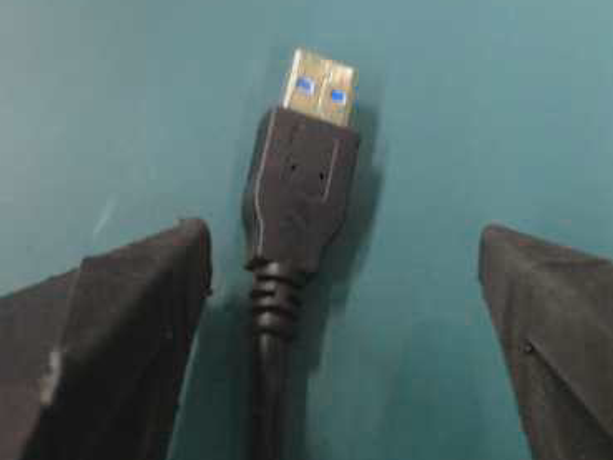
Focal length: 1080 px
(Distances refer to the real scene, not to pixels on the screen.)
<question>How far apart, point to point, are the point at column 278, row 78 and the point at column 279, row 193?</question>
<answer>3.2 cm</answer>
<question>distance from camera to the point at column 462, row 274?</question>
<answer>17.1 cm</answer>
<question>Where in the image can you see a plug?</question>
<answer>column 299, row 185</answer>
